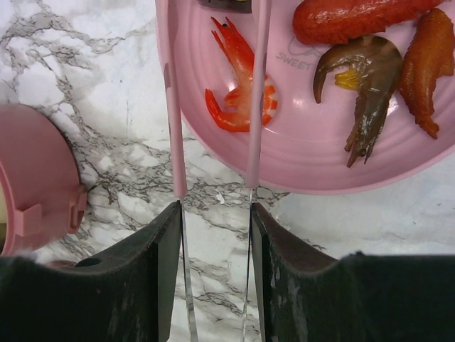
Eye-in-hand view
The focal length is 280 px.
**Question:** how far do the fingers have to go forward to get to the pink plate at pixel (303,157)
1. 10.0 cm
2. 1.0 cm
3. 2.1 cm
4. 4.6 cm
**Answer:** 4

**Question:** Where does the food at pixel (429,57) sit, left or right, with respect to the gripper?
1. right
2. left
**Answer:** 1

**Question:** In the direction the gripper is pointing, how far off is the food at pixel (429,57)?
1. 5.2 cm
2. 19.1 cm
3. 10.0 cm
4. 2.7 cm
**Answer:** 1

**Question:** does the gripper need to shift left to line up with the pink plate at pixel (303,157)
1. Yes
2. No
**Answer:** 2

